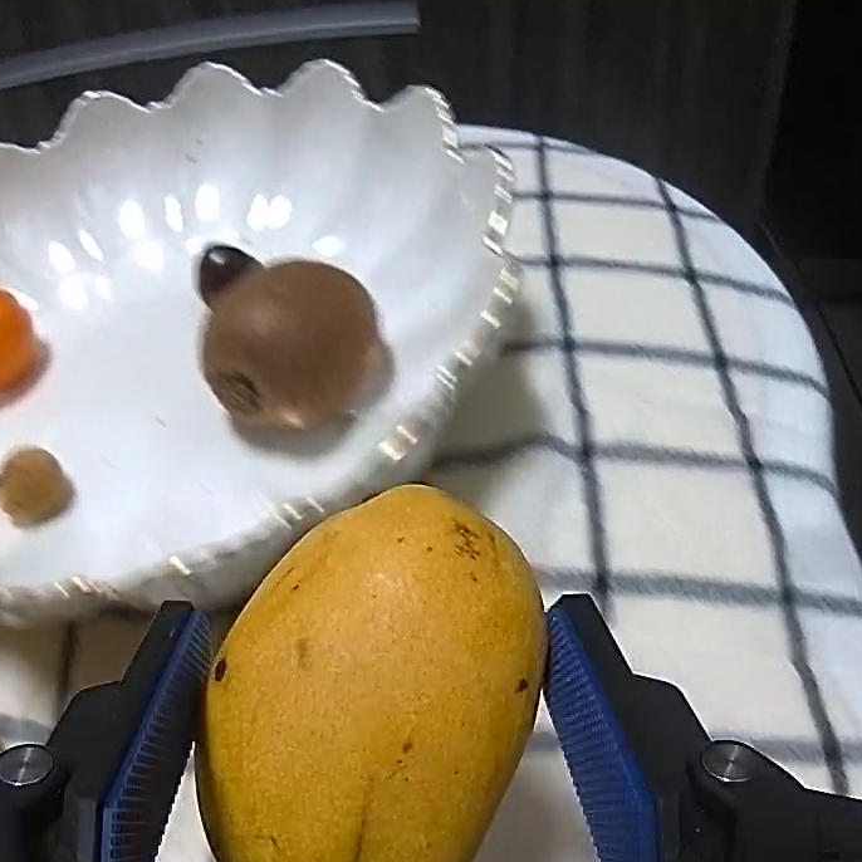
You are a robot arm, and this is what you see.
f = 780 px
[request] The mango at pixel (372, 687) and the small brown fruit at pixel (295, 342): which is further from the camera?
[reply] The small brown fruit is further.
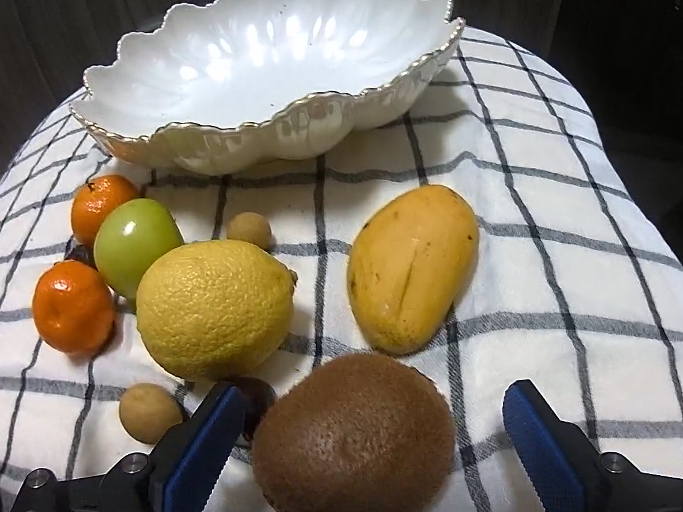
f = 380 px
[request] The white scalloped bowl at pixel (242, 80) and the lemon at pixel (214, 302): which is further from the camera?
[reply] The white scalloped bowl is further.
